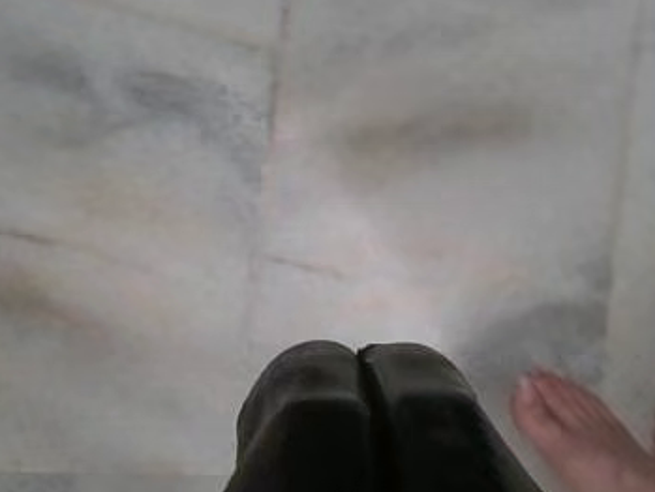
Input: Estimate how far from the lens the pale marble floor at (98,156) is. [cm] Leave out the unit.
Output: 66.4
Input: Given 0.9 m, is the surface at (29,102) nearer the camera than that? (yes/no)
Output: yes
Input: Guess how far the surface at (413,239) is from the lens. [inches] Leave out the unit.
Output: 26.5
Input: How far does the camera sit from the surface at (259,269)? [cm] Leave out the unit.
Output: 65.9
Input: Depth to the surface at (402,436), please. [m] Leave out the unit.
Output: 0.067
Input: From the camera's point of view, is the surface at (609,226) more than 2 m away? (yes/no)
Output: no
